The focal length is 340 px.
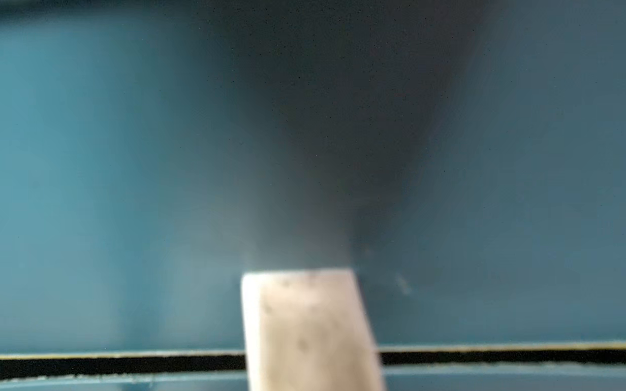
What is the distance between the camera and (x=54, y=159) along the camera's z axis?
3.2cm

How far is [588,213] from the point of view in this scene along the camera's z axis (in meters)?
0.047

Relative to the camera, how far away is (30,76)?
27mm

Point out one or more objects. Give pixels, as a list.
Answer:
- pale blurred block [311,385]

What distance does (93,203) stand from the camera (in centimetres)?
3.6

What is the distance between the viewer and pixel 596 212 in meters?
0.047

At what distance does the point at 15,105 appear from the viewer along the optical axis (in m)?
0.029

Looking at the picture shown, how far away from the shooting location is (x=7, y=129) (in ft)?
0.097
